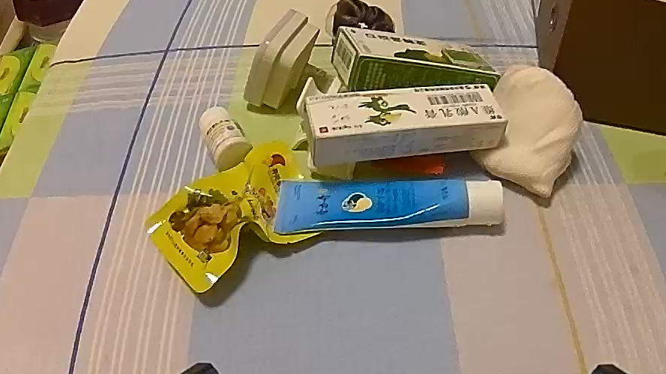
Check the length of the blue tube. Roughly is fine. Tell me briefly.
Roughly 12cm.
Let's figure out how wide the small carton at <393, 123> is. Roughly is fine. Answer in a sentence.
I'd say 4cm.
What's the distance between the small carton at <393, 123> and the yellow snack packet at <197, 228>? Roughly is fine. Tell me briefly.
Somewhere around 14cm.
